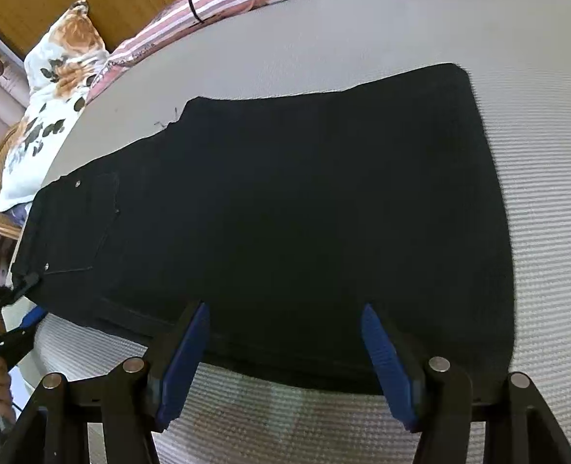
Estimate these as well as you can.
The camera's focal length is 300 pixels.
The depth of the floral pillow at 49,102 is 0.63 m.
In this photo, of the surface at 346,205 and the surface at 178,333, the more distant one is the surface at 346,205.
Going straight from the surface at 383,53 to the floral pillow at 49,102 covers 0.93 m.
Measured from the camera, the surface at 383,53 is 0.23 m away.
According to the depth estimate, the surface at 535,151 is 0.14 m from the camera.
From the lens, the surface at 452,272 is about 0.14 m away.
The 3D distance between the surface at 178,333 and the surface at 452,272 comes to 0.13 m.
